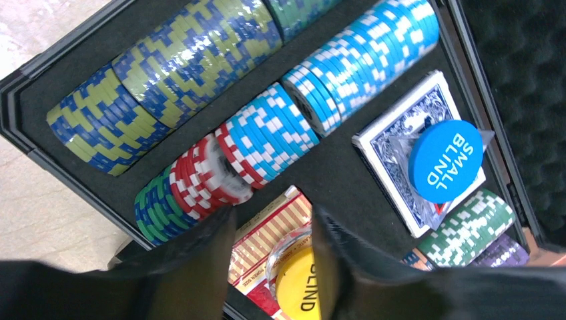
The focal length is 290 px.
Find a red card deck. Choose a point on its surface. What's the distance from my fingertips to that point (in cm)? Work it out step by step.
Where the fingertips would meet: pixel (272, 211), depth ≈ 14.8 cm
Red card deck: pixel (267, 230), depth ≈ 15.9 cm
Ahead = object depth − fingertip depth = 15.9 − 14.8 = 1.1 cm
Right of the fingertips ≈ -0.3 cm
Down from the fingertips ≈ 1.2 cm
Distance = √(ahead² + right² + down²) = √(1.1² + (-0.3)² + 1.2²) = 1.7 cm
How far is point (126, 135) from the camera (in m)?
0.121
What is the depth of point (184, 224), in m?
0.140
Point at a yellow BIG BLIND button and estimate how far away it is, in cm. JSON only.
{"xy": [297, 283], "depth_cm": 15.6}
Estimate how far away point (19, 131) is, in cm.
12.2
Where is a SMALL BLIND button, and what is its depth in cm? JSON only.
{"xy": [445, 161], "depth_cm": 16.2}
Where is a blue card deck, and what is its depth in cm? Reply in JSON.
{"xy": [394, 143], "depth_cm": 16.3}
